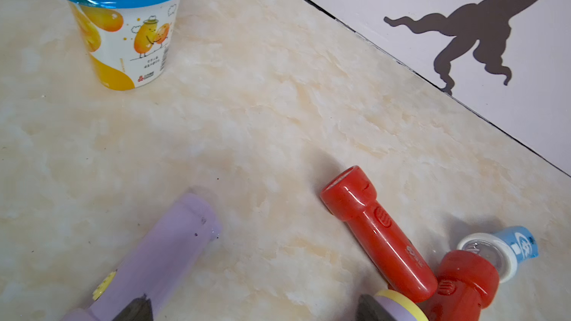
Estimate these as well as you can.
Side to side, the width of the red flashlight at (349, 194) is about 3 centimeters.
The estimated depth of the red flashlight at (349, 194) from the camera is 22 centimeters.
